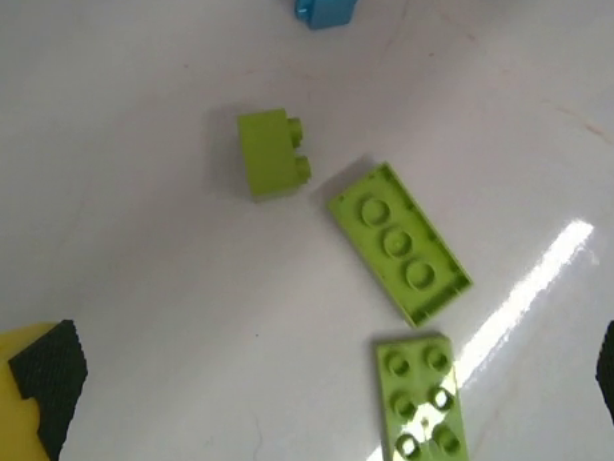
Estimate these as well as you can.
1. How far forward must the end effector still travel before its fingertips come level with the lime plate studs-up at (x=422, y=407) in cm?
7.7
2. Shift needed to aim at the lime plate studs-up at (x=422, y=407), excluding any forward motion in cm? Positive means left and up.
-3.6, -11.2
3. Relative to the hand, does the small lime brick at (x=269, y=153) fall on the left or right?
left
